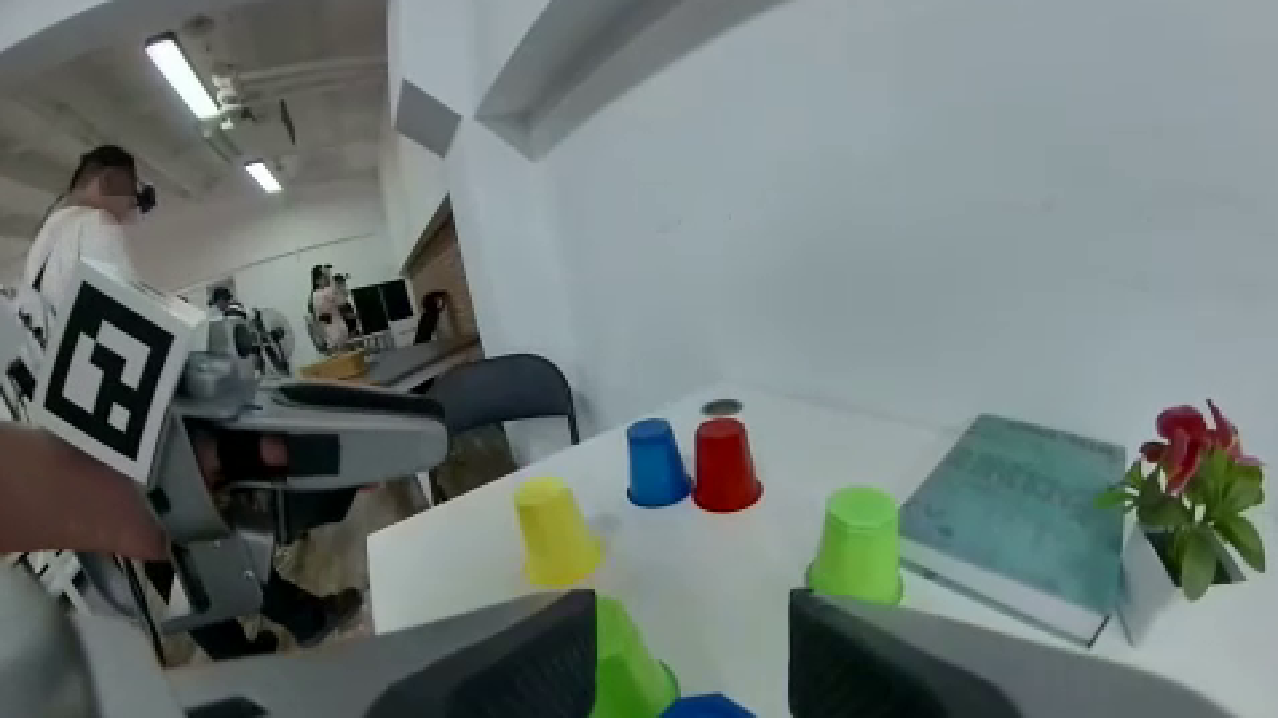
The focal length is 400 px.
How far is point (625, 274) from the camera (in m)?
0.892
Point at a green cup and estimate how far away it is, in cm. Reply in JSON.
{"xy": [856, 561], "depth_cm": 24.1}
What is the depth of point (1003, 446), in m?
0.353
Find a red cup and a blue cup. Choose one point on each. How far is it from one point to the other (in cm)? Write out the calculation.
Red cup: at (724, 486), depth ≈ 38.5 cm
Blue cup: at (660, 480), depth ≈ 40.7 cm
Offset in the image plane ≈ 6.4 cm
Depth offset = 40.7 − 38.5 = 2.2 cm
Distance = √(offset in the image plane² + depth offset²) = √(6.4² + 2.2²) = 6.8 cm
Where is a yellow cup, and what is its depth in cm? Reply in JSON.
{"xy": [563, 553], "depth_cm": 31.8}
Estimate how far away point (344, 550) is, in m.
1.653
